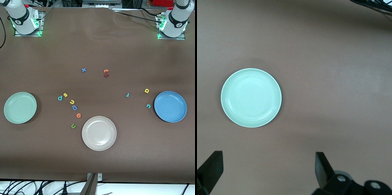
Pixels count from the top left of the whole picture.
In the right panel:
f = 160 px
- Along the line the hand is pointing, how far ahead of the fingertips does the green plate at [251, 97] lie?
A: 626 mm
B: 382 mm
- B
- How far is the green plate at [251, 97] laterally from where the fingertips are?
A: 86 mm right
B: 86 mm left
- B
